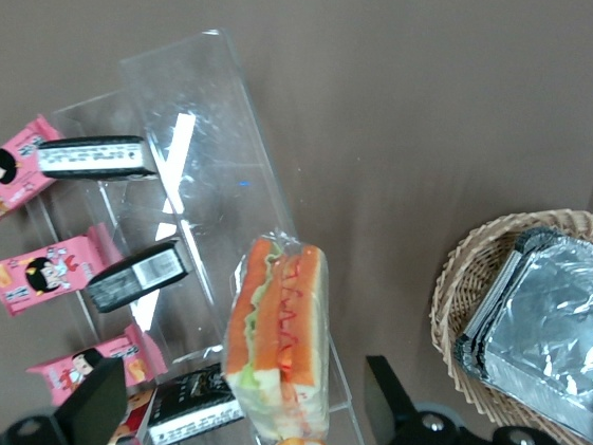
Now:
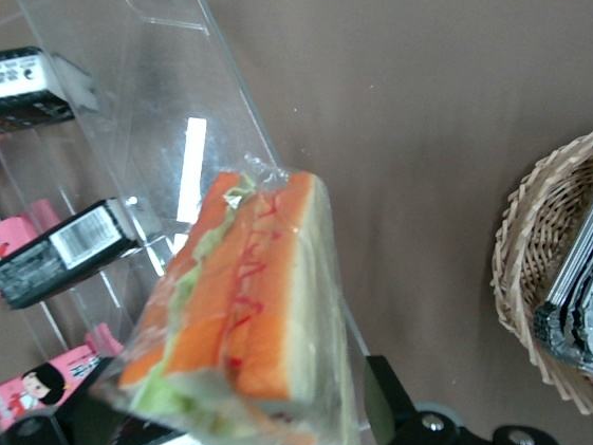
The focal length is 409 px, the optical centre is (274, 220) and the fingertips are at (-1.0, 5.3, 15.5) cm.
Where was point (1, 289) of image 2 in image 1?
[93, 298]
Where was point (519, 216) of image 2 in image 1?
[453, 269]
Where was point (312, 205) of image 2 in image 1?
[319, 274]
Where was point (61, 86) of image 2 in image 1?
[153, 163]
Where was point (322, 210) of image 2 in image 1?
[324, 275]
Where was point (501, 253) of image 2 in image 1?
[439, 294]
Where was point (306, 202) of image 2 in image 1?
[315, 272]
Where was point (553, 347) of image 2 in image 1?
[464, 365]
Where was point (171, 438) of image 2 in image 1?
[219, 403]
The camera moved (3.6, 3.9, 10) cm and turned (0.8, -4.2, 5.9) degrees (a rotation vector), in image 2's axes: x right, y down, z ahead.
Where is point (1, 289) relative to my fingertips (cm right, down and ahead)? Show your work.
Same point in image 1: (93, 298)
Lens distortion: small
Without the rotation = (93, 298) rotated by (-0.8, 4.2, -5.9) degrees = (136, 318)
Shift in x = 136 − 1 = 135 px
Pixels from centre = 136 − 274 = -138 px
Depth = (focal length × move right − pixels from centre × move ahead) / shift = (409 × 3.6 − (-138) × 10) / 135 = (1472.4 − (-1380)) / 135 = 2852.4 / 135 = 21.1 cm
Right of the camera ≈ -14.3 cm
Down from the camera ≈ 3.6 cm
Offset = (right, down, depth) − fingertips = (-14.3, 3.6, 21.1) − (-1.0, 5.3, 15.5) = (-13.3, -1.7, 5.6) cm
Would closing now pinch that exact spot? no
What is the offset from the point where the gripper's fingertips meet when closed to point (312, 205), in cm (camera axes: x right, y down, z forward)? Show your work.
Same point in image 1: (319, 274)
Lens distortion: small
Without the rotation = (319, 274) rotated by (-0.8, 4.2, -5.9) degrees = (355, 274)
Shift in y = 274 − 205 = 69 px
Pixels from centre = 274 − 220 = 54 px
Depth = (focal length × move down − pixels from centre × move ahead) / shift = (409 × 3.9 − 54 × 10) / 69 = (1595.1 − 540) / 69 = 1055.1 / 69 = 15.3 cm
Right of the camera = (x − centre x) × depth / focal length = (312 − 274) × 15.3 / 409 = 1.4 cm
Down from the camera = (y − centre y) × depth / focal length = (205 − 220) × 15.3 / 409 = -0.6 cm
Offset = (right, down, depth) − fingertips = (1.4, -0.6, 15.3) − (-1.0, 5.3, 15.5) = (2.4, -5.9, -0.2) cm
Would closing now pinch that exact spot? no
